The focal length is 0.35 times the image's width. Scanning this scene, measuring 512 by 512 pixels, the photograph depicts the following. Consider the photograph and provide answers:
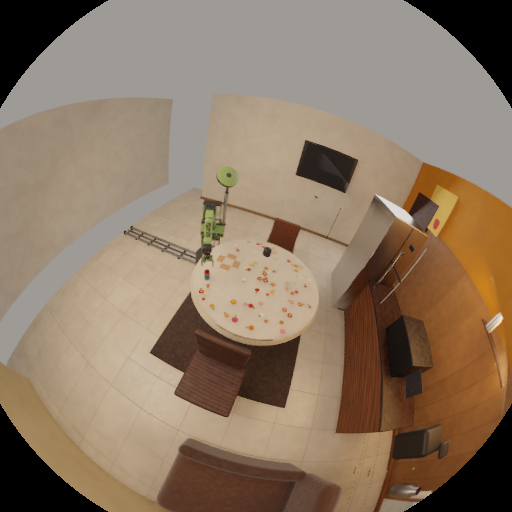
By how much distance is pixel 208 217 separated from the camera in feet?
5.747

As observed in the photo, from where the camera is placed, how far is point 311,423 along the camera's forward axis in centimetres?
144.5

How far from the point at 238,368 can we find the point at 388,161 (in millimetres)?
4939

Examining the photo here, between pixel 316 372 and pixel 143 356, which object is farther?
pixel 316 372

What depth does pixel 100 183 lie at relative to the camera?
303.2 centimetres

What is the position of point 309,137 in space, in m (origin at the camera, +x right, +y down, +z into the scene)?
(1.233, -2.730, 3.348)

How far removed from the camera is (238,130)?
3.669 metres

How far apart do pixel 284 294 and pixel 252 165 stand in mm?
3514

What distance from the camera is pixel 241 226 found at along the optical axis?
172.39 inches

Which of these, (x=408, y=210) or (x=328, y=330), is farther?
(x=408, y=210)

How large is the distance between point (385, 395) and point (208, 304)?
2129mm

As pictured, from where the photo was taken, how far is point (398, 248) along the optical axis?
1927mm

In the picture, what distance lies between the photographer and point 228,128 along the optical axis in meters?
3.686

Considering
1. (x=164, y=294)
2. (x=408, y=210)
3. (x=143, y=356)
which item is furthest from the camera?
(x=408, y=210)

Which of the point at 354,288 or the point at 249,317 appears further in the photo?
the point at 354,288

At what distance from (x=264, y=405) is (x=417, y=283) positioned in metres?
3.343

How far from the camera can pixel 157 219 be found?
3974 millimetres

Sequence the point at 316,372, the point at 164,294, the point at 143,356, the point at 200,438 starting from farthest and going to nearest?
the point at 164,294
the point at 316,372
the point at 143,356
the point at 200,438

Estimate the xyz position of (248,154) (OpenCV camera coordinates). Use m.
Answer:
(-0.190, -2.572, 4.011)

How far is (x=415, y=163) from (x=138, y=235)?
6821 mm

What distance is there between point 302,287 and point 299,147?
328.4 cm

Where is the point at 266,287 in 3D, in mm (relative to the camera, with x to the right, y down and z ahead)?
(125, 374, 2088)

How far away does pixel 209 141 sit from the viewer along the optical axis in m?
4.012
